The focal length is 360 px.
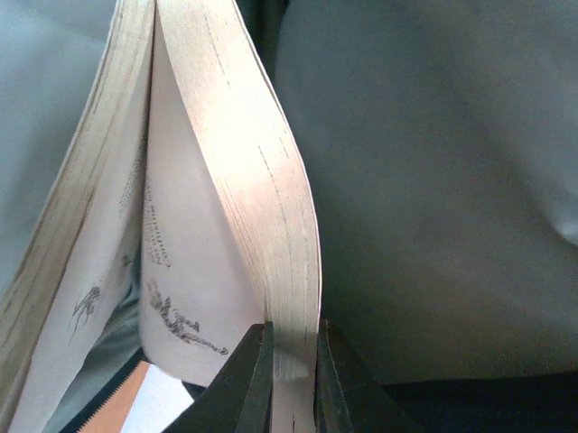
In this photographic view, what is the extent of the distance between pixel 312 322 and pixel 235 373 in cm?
2.5

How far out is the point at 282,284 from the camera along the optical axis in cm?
8.8

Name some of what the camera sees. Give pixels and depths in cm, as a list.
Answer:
- book (239,162): 8.4 cm

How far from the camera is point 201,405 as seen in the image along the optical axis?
5.6 cm

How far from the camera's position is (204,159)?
3.53 inches

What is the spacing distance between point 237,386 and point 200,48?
7.5cm

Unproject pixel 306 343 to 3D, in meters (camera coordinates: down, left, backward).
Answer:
(0.031, -0.004, -0.087)

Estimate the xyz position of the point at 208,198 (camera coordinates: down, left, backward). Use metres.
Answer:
(-0.004, 0.022, -0.094)

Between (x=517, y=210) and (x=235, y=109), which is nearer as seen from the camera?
(x=235, y=109)

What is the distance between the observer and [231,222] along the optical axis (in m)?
0.090

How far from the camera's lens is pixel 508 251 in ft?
0.394

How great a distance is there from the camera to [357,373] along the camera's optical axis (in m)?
0.066

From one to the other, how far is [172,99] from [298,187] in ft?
0.132

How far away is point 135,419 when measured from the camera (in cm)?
48.6

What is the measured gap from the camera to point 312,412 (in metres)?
0.087

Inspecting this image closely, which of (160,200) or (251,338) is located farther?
(160,200)

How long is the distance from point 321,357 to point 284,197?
0.037 meters

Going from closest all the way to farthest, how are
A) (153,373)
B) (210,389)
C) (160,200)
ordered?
(210,389) → (160,200) → (153,373)
